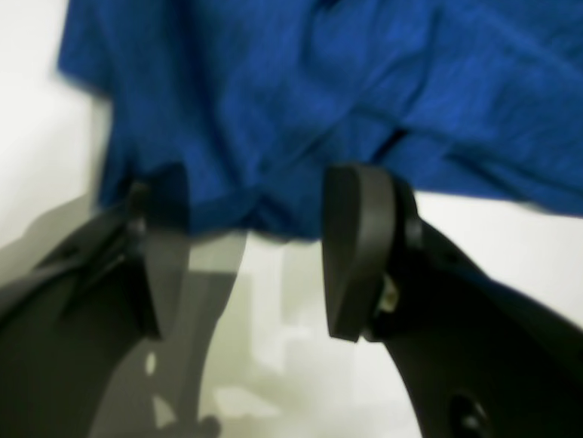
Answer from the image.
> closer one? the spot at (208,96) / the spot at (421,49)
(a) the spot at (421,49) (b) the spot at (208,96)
b
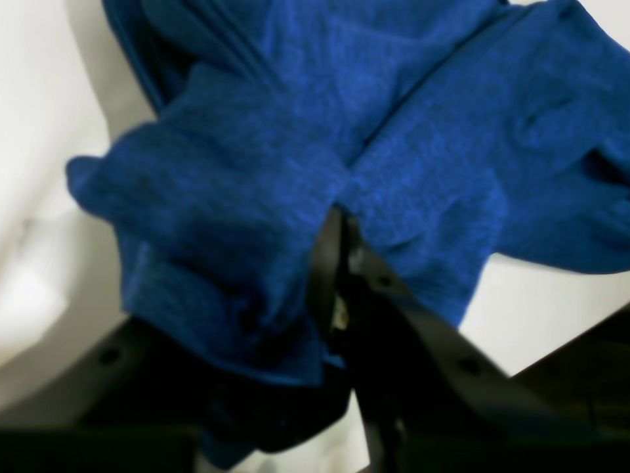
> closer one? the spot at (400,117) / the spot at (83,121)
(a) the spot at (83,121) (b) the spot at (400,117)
a
